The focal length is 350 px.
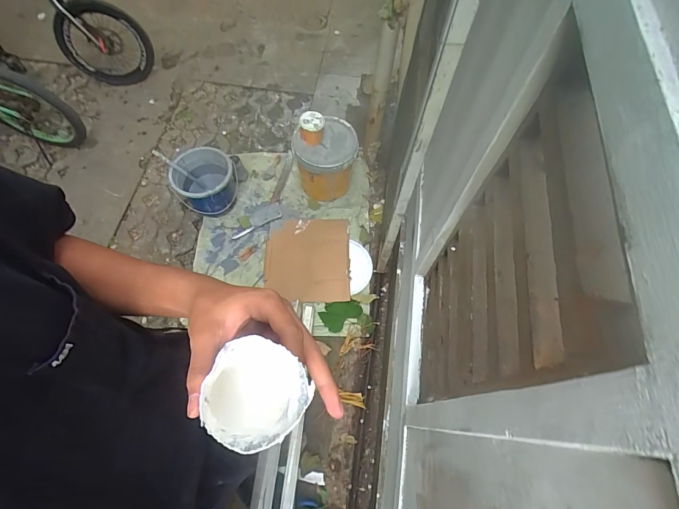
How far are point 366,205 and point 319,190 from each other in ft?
0.84

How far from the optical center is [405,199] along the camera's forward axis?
1.07m

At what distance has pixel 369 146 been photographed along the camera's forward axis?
180.3cm

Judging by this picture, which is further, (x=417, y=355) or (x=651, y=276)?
(x=417, y=355)

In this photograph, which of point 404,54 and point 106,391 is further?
point 404,54

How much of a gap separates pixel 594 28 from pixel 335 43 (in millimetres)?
2358

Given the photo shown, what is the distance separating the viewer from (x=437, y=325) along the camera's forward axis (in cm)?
85.2

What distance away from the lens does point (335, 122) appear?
163.6 cm

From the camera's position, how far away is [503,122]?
52.6 cm

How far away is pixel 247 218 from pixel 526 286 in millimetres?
1465

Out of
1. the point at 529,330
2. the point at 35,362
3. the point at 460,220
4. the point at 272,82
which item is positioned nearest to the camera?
the point at 35,362

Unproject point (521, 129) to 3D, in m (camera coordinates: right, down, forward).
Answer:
(0.266, -0.183, 0.514)

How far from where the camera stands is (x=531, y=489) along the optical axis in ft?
1.05

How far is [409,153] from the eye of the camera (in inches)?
35.48

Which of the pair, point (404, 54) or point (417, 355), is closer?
point (417, 355)

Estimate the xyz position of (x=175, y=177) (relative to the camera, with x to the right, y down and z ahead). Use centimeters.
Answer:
(-73.2, -34.2, 156.6)

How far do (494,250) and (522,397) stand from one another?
0.800 feet

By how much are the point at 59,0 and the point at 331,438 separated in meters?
2.25

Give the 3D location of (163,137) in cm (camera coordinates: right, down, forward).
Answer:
(-93.4, -61.7, 186.0)

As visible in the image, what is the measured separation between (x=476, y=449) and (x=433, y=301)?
48.3 centimetres

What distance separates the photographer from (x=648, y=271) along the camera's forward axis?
0.22 m

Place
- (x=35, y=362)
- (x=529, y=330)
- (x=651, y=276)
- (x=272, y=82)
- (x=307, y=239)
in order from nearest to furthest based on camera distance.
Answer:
(x=651, y=276) < (x=35, y=362) < (x=529, y=330) < (x=307, y=239) < (x=272, y=82)

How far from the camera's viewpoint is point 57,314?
0.905 ft
